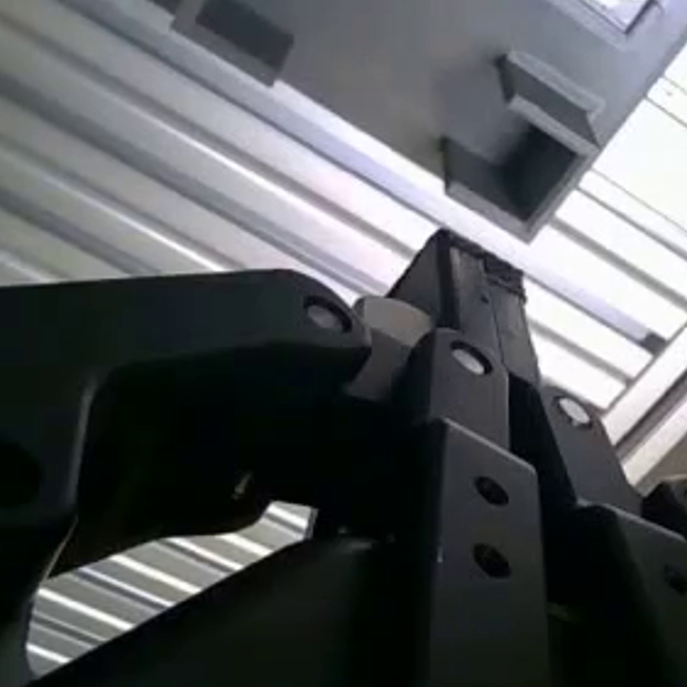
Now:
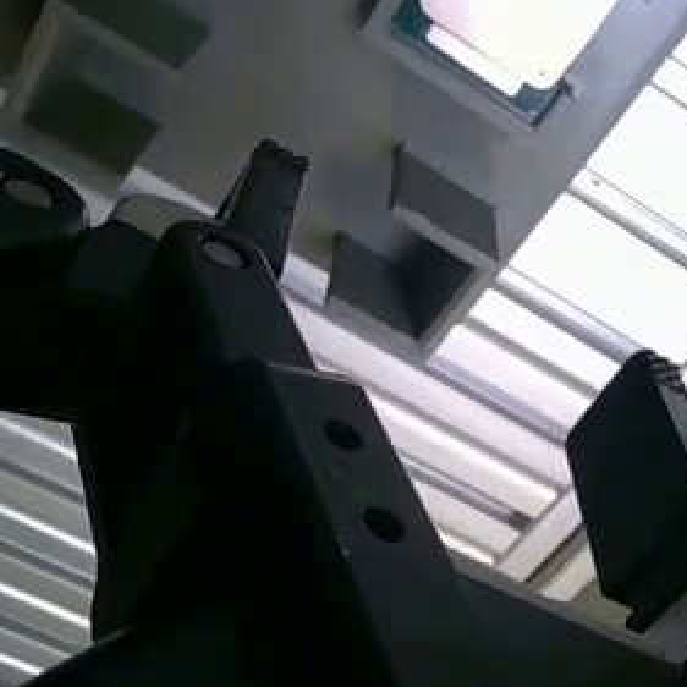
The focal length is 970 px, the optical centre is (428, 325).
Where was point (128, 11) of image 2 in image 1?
out of view
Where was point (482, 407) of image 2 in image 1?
[562, 302]
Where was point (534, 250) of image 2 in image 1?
[614, 154]
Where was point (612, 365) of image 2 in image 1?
[680, 264]
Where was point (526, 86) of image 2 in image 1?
out of view
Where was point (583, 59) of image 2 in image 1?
out of view
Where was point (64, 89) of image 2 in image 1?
[217, 0]
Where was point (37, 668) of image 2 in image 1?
[139, 565]
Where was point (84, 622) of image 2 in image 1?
hidden
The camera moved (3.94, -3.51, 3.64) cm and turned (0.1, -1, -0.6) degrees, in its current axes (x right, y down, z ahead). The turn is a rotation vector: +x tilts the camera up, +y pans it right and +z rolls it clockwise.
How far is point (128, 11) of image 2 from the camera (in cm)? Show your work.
Same point in image 1: out of view, so can't triangulate
Depth ≈ 23.8 cm
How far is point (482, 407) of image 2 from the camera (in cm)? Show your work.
Same point in image 1: (562, 302)
Lens distortion: small
Corrected for the turn = (562, 302) rotated by (-0.1, 1, 0.6) degrees = (580, 305)
Parallax in y = 305 − 407 = -102 px
Pixels from centre = 305 − 325 = -20 px
Depth = (focal length × move down − pixels from centre × move ahead) ÷ parallax = (970 × (-3.51) − (-20) × 3.64) ÷ (-102) = (-3404.7 − (-72.8)) ÷ (-102) = -3331.9 ÷ (-102) = 32.7 cm
